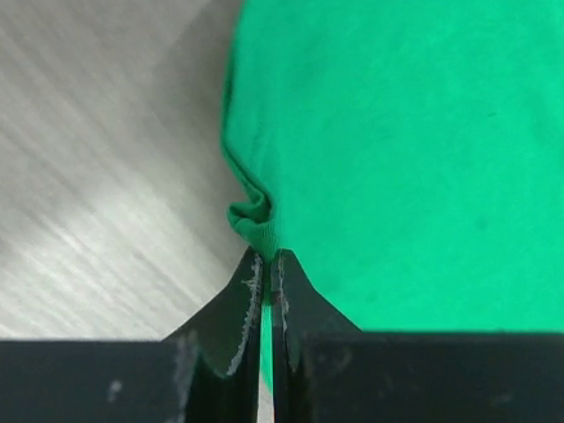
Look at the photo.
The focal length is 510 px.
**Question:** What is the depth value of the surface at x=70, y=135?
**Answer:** The surface at x=70, y=135 sits about 7.5 inches away.

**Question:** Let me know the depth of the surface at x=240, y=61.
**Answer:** 8.0 inches or so.

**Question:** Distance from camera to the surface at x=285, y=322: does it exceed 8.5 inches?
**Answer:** No

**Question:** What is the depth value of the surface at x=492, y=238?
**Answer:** It's roughly 12.4 inches from the lens.

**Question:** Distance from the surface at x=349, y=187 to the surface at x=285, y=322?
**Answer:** Somewhere around 6.7 inches.

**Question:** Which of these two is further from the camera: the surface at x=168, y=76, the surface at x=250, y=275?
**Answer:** The surface at x=168, y=76, I'd say.

